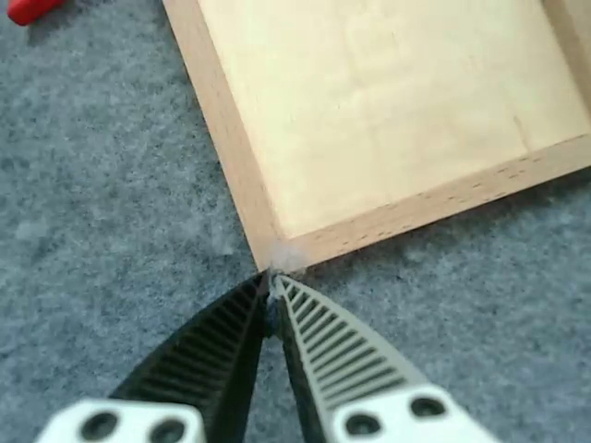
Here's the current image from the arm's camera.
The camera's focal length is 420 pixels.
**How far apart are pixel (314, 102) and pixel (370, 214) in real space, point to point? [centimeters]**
4.0 centimeters

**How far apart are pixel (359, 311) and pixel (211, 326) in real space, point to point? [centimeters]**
5.0 centimeters

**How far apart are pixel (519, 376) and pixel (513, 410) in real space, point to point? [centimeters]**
1.0 centimeters

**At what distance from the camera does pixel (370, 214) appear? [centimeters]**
12.4 centimeters

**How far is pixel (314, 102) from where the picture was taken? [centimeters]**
13.3 centimeters

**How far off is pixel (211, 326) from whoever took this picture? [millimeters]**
99 millimeters

